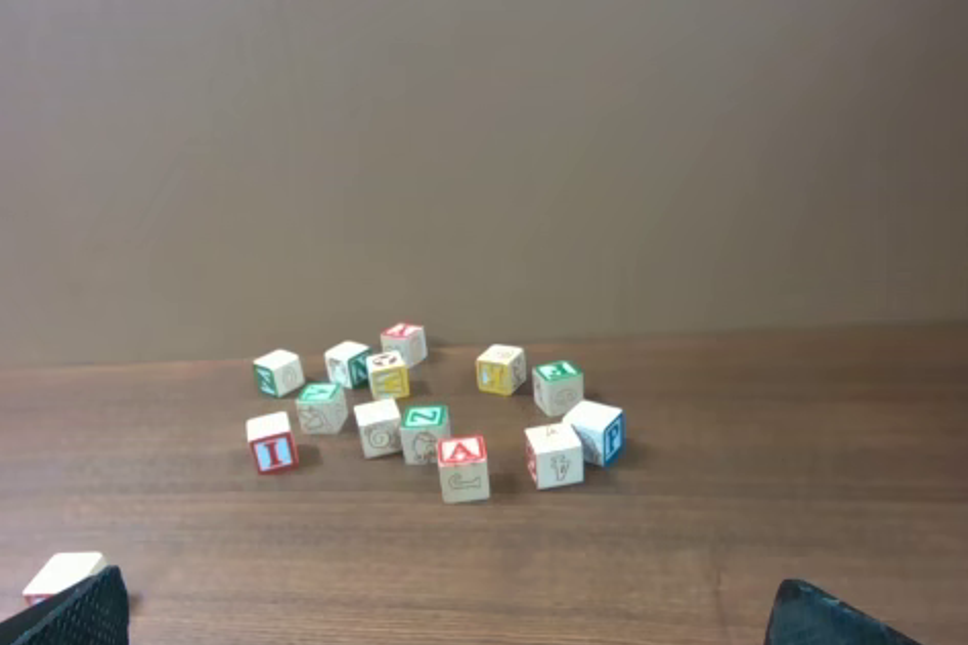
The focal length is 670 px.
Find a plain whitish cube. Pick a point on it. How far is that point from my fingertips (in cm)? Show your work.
Where the fingertips would meet: at (446, 611), depth ≈ 9.5 cm
Plain whitish cube: at (379, 412), depth ≈ 48.0 cm
Ahead = object depth - fingertip depth = 48.0 - 9.5 = 38.5 cm
Right of the fingertips ≈ -4.9 cm
Down from the fingertips ≈ -0.2 cm
Total distance = √(ahead² + right² + down²) = √(38.5² + (-4.9)² + (-0.2)²) = 38.8 cm
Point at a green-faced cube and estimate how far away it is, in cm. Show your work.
Pixel: (424, 426)
Edges: (424, 406), (424, 463)
Span in pixels = 463 - 406 = 57 px
True span ≈ 4.0 cm
Depth = focal length × true span / span in pixels = 670 × 4.0 / 57 = 47.0 cm
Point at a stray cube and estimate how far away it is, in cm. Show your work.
Pixel: (461, 451)
Edges: (460, 439), (466, 500)
Span in pixels = √((466 - 460)² + (500 - 439)²) = 61 px
True span ≈ 3.9 cm
Depth = focal length × true span / span in pixels = 670 × 3.9 / 61 = 42.8 cm
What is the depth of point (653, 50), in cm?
51.0
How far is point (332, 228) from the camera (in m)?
0.61
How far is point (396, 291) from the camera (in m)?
0.63
